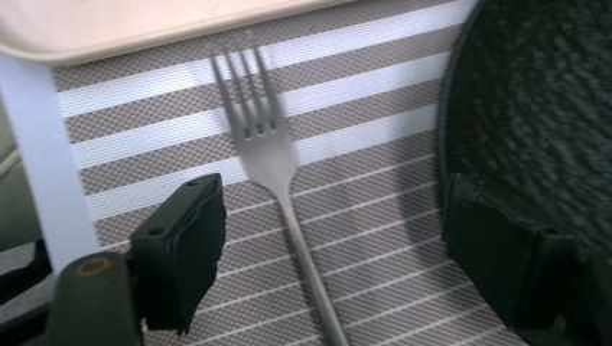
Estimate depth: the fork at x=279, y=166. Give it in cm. Approx. 14.0 centimetres
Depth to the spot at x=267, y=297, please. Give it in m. Approx. 0.141 metres
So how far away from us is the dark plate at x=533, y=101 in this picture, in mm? Approx. 143 millimetres
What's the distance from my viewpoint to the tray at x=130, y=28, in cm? Approx. 13.4 centimetres
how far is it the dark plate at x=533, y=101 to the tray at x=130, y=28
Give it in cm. Approx. 18.3 centimetres
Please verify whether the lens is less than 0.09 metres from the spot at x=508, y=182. Nope
